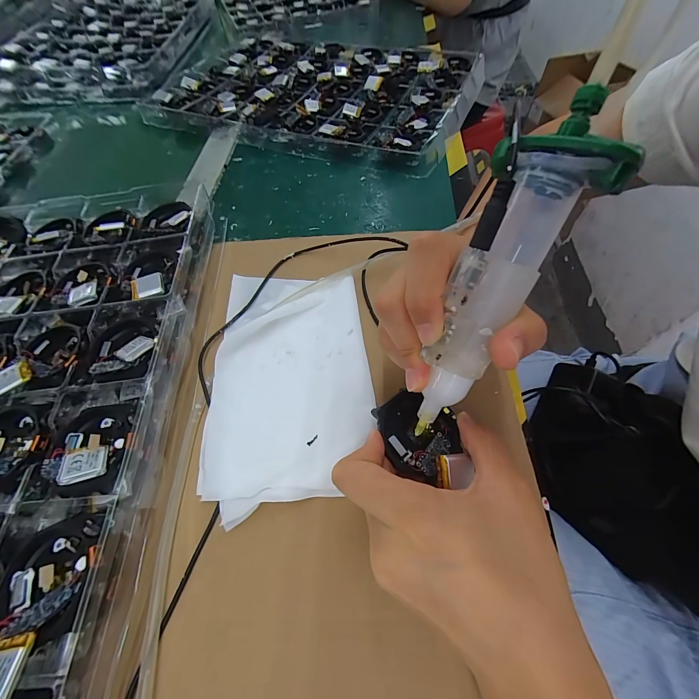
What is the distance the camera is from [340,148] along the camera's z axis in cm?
38.1

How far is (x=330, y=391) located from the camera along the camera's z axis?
22.9 centimetres

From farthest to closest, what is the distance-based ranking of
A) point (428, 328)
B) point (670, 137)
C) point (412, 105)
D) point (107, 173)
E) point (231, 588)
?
1. point (107, 173)
2. point (412, 105)
3. point (670, 137)
4. point (231, 588)
5. point (428, 328)

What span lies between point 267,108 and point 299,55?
0.18 m

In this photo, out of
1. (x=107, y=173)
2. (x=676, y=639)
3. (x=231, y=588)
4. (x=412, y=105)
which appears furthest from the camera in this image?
(x=107, y=173)

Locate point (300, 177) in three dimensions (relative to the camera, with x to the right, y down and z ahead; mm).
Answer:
(-60, -209, 382)

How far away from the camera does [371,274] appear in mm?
277

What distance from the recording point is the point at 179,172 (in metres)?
0.71

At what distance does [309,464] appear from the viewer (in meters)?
0.20

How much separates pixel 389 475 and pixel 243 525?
0.11 m

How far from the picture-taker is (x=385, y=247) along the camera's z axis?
0.888 feet

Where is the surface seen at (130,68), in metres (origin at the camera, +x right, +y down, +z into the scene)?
(-0.357, -0.458, 0.511)

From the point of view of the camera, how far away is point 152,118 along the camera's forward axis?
46.3 cm

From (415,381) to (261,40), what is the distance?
0.74m

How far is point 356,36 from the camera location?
0.65m

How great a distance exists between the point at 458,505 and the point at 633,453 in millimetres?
238

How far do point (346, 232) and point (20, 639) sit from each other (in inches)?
13.58

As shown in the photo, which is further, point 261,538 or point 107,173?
point 107,173

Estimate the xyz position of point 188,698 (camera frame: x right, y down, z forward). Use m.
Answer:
(-0.078, 0.169, 0.152)

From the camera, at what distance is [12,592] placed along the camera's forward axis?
0.524ft

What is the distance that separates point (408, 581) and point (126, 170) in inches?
35.53

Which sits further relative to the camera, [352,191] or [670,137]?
[352,191]
